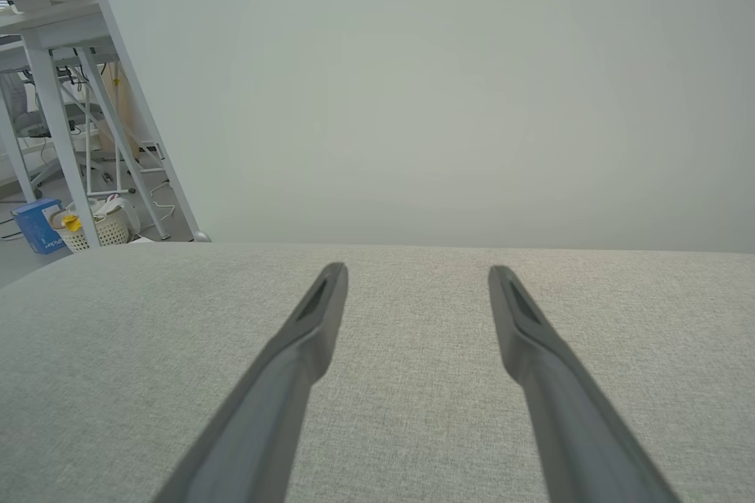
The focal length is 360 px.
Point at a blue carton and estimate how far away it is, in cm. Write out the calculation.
Pixel: (32, 215)
Endpoints: (34, 202), (54, 250)
Span in the image = sqrt((54 - 34)**2 + (250 - 202)**2) = 52 px
True span ~ 18.6 cm
Depth = focal length * true span / span in the image = 360 * 18.6 / 52 = 128.8 cm
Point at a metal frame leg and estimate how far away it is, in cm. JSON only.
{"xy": [38, 53], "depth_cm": 82.5}
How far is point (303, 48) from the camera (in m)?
0.529
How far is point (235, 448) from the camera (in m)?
0.057
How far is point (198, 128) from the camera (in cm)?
65.0
